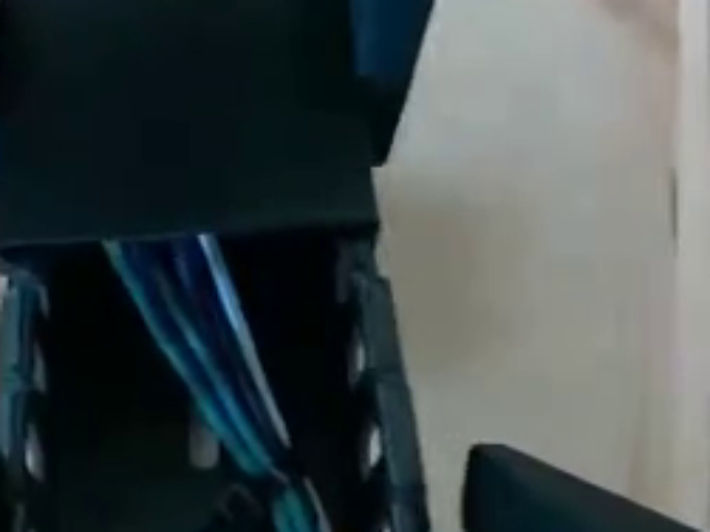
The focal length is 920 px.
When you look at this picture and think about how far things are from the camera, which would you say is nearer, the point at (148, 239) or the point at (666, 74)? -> The point at (148, 239)
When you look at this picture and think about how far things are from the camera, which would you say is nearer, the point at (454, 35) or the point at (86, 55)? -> The point at (86, 55)
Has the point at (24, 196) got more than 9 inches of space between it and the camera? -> No
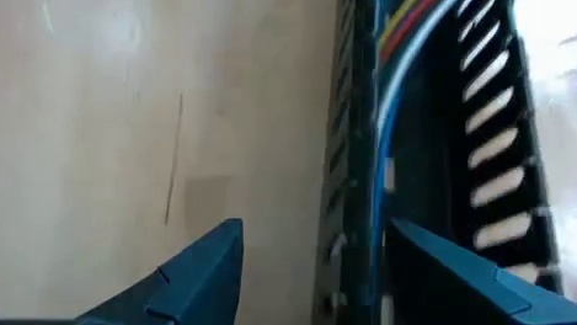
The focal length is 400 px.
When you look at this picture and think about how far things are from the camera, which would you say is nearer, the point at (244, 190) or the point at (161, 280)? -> The point at (161, 280)
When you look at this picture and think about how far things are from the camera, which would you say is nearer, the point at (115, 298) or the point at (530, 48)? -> The point at (115, 298)
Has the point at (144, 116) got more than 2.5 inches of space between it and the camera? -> Yes
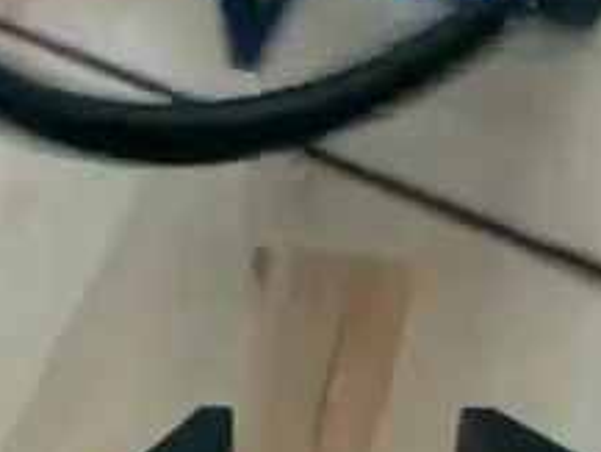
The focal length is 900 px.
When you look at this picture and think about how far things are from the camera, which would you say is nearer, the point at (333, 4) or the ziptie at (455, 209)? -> The ziptie at (455, 209)
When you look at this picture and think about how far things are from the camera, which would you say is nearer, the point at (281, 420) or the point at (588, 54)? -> The point at (281, 420)
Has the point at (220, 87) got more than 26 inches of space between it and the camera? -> No
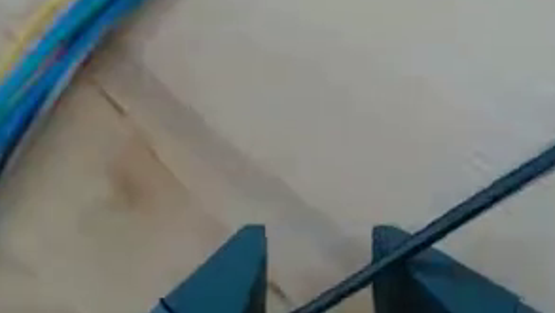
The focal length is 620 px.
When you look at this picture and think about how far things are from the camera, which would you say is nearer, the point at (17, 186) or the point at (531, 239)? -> The point at (531, 239)
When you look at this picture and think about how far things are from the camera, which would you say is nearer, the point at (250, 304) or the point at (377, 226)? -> The point at (250, 304)
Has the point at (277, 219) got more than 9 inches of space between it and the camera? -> No
